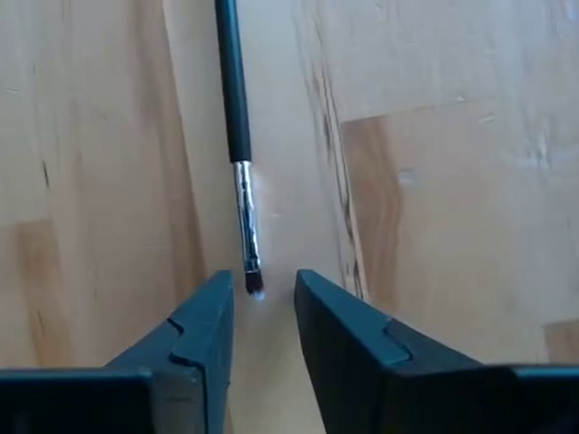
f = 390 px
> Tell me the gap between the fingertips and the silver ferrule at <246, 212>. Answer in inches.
My estimate: 0.9 inches.
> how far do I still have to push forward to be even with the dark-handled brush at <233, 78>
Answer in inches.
Something like 0.4 inches.
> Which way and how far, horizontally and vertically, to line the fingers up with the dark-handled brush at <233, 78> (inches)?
Move 0.4 inches left and 2.1 inches up.
